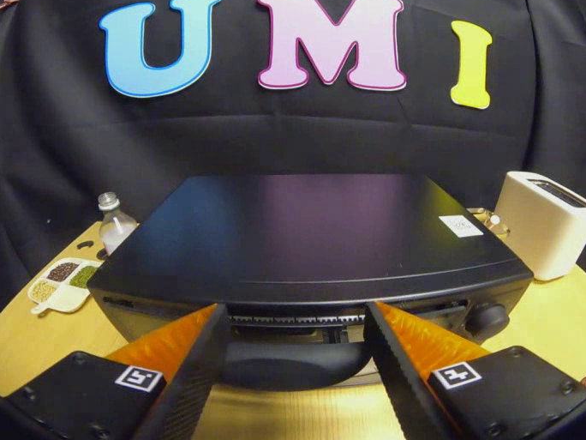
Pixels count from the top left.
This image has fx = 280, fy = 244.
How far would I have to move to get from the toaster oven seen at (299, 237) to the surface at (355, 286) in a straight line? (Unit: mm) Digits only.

68

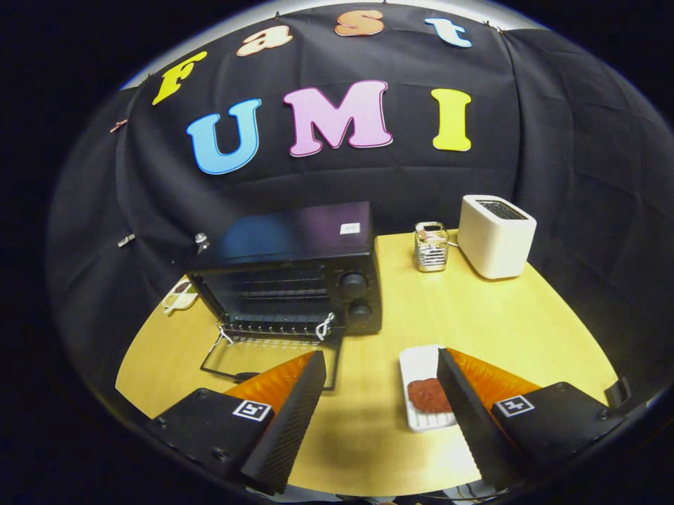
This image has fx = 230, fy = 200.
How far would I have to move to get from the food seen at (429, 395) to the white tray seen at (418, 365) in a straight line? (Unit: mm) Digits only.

74

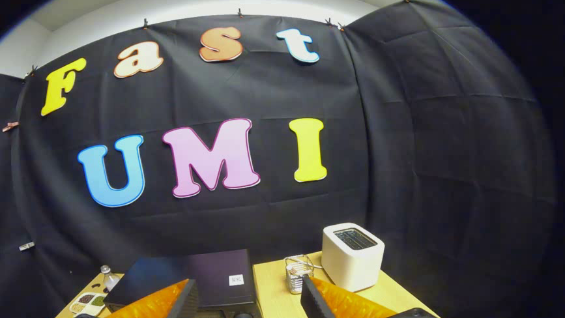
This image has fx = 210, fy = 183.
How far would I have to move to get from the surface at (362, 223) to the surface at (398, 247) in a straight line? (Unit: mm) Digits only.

272

